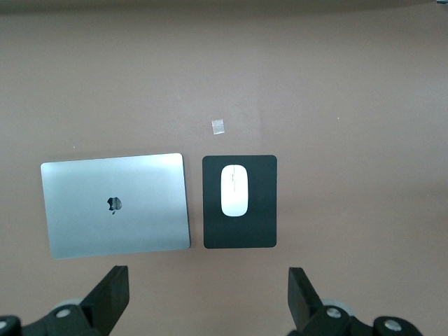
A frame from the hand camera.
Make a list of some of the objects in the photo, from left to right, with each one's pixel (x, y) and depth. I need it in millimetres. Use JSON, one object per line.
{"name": "silver laptop", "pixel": [137, 204], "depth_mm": 587}
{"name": "white tape piece", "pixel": [218, 125], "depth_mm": 591}
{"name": "white computer mouse", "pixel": [234, 190], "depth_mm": 600}
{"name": "black mouse pad", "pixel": [257, 228], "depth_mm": 608}

